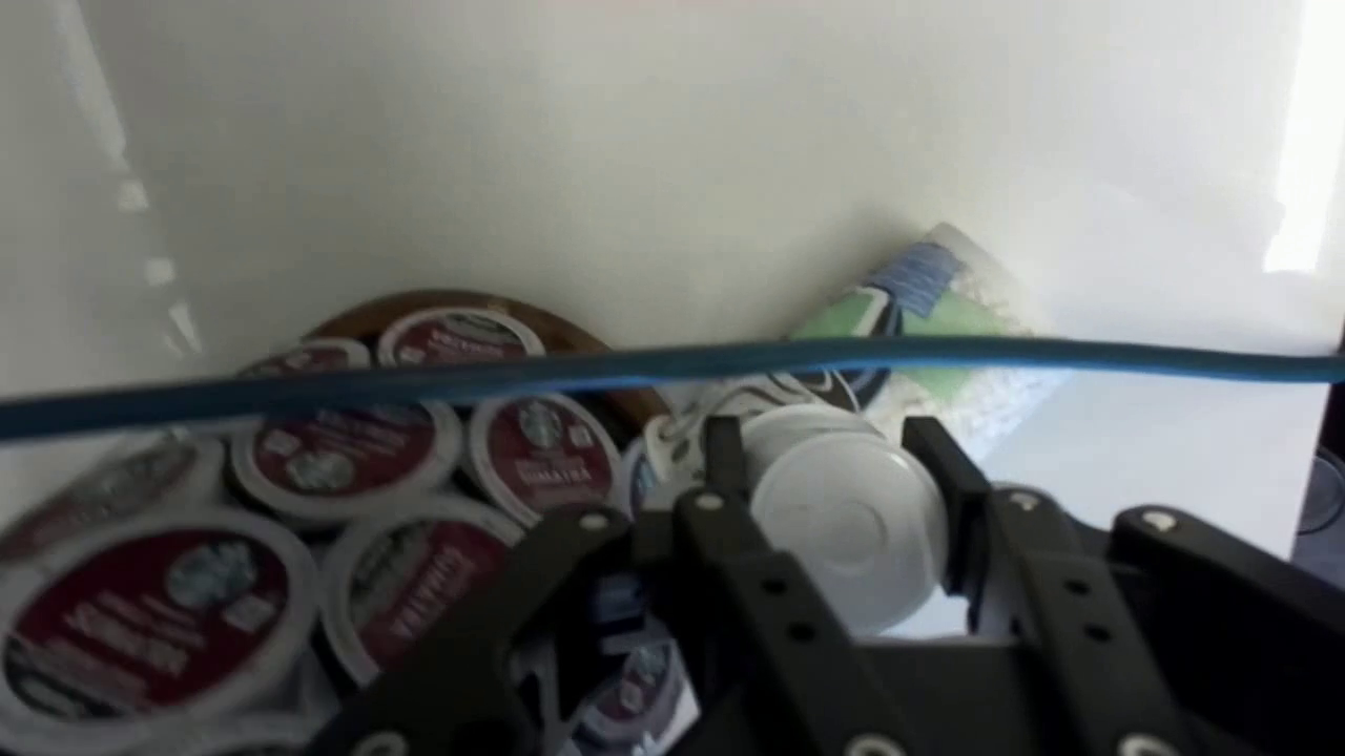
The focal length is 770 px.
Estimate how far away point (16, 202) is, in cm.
30.6
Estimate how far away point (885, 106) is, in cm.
24.6
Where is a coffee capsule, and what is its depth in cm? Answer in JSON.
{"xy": [851, 525], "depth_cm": 14.2}
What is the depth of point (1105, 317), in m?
0.26
